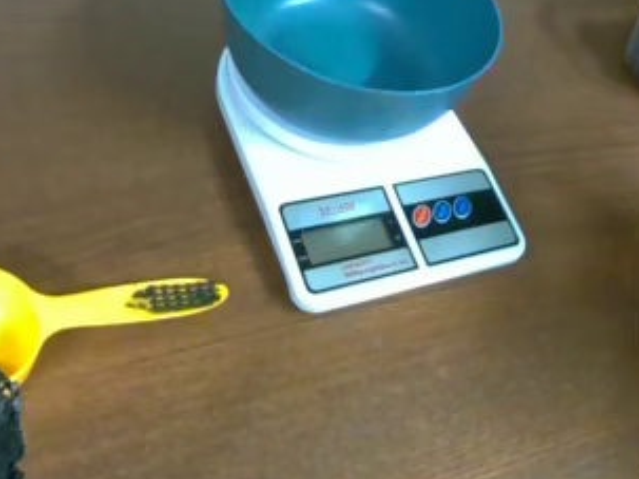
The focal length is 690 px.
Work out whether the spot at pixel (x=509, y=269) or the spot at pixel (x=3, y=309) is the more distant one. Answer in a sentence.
That would be the spot at pixel (x=509, y=269).
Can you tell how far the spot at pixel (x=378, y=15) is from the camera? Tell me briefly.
Looks like 458 mm.
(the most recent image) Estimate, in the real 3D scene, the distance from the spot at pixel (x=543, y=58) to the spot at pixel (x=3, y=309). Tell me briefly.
Around 449 mm.
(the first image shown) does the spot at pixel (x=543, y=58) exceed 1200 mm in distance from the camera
Nope
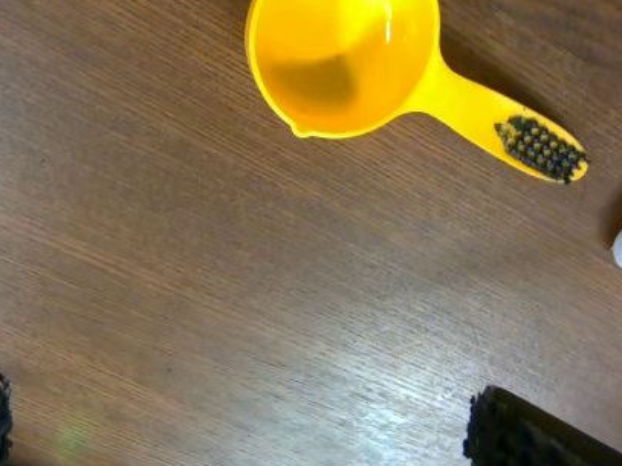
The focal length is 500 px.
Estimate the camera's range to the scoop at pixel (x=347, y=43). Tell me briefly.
Depth: 192 mm.
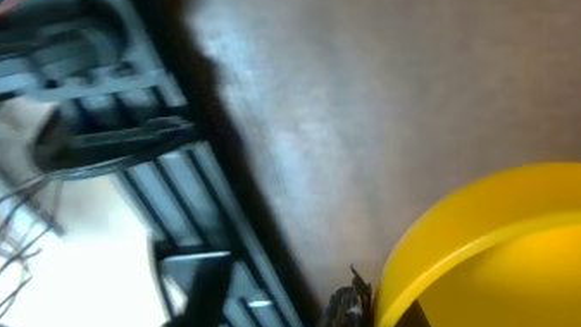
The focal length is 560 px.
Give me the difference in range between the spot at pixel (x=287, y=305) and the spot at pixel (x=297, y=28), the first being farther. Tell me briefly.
Estimated 133 mm.
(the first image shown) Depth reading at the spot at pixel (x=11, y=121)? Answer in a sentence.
It's 406 mm away.
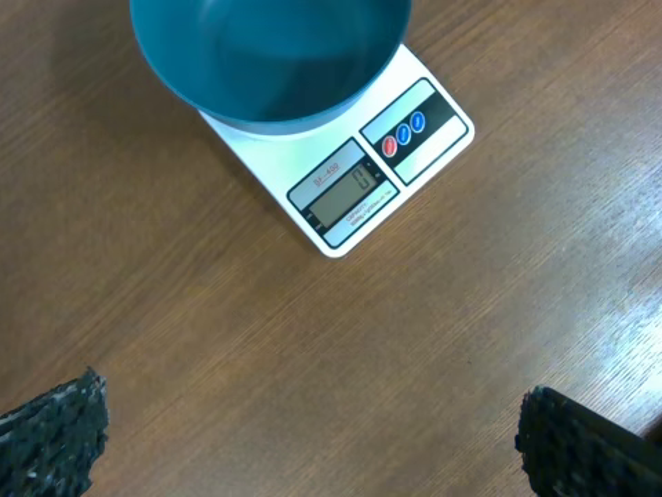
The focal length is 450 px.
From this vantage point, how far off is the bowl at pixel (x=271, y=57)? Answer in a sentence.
The depth is 326 mm.
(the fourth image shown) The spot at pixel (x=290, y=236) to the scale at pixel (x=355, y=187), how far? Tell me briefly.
roughly 63 mm
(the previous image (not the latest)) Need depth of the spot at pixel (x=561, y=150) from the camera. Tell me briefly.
Maybe 282 mm.
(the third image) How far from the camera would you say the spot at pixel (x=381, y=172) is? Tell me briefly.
Roughly 312 mm from the viewpoint.
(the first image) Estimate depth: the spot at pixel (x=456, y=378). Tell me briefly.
Estimated at 372 mm.
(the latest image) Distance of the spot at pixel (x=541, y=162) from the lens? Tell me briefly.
360 mm, roughly.
